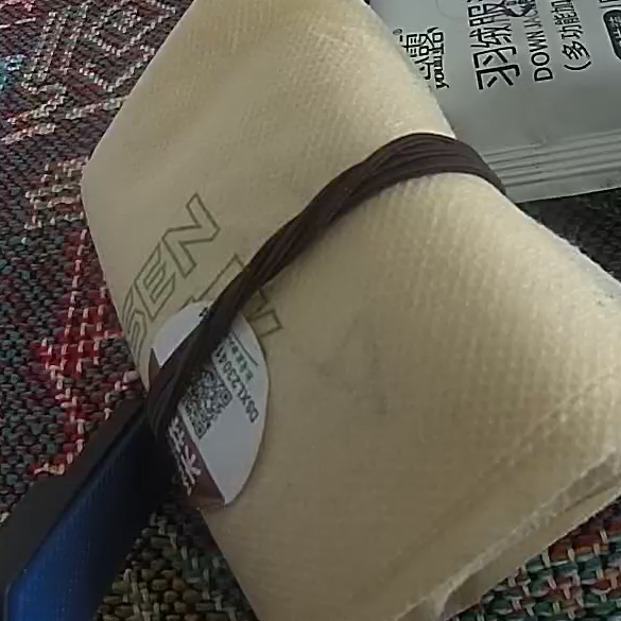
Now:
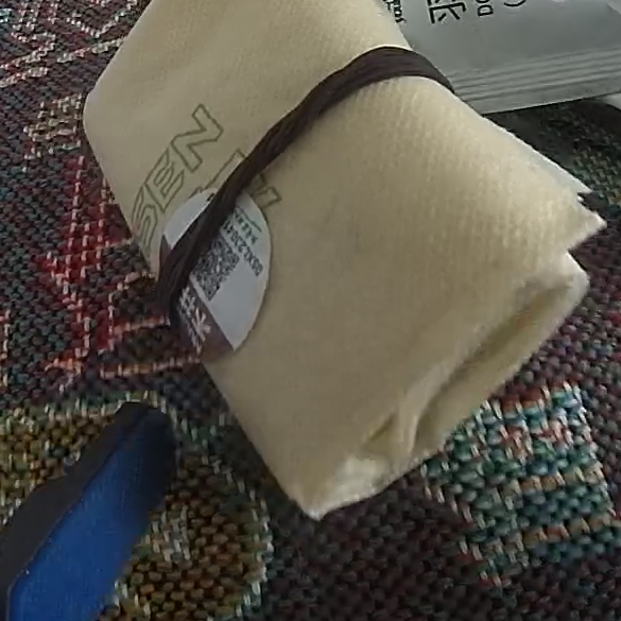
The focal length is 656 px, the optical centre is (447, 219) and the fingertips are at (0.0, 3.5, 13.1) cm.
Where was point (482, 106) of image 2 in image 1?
[538, 194]
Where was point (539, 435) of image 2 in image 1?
[592, 586]
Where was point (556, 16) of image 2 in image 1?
out of view
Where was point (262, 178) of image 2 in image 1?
[262, 297]
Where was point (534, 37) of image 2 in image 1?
[600, 106]
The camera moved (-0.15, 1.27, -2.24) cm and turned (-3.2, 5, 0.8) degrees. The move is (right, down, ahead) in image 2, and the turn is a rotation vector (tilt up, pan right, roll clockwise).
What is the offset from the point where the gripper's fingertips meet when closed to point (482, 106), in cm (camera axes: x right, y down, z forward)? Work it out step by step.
In image 1: (538, 194)
Lens distortion: small
With the camera's turn undone = (538, 194) rotated by (3.2, -5, -0.8) degrees = (480, 157)
Shift in y = 157 - 106 = 51 px
Pixels from centre = 157 - 219 = -62 px
Depth = (focal length * move down - pixels from centre * move ahead) / shift = (656 * 1.27 - (-62) * (-2.24)) / 51 = (833.12 - 138.88) / 51 = 694.24 / 51 = 13.6 cm
Right of the camera = (x - centre x) * depth / focal length = (482 - 447) * 13.6 / 656 = 0.7 cm
Down from the camera = (y - centre y) * depth / focal length = (106 - 219) * 13.6 / 656 = -2.3 cm
Offset = (right, down, depth) - fingertips = (0.7, -2.3, 13.6) - (0.0, 3.5, 13.1) = (0.7, -5.8, 0.5) cm
If I closed now, would that point be between the fingertips? no
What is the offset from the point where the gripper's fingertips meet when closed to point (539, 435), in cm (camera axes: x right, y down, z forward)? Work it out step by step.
In image 1: (592, 586)
Lens distortion: too large to triangulate
Estimated depth ~ 12.1 cm
Right of the camera ~ 1.8 cm
Down from the camera ~ 4.2 cm
Offset = (right, down, depth) - fingertips = (1.8, 4.2, 12.1) - (0.0, 3.5, 13.1) = (1.8, 0.7, -1.0) cm
If I closed now, would that point be between the fingertips? yes
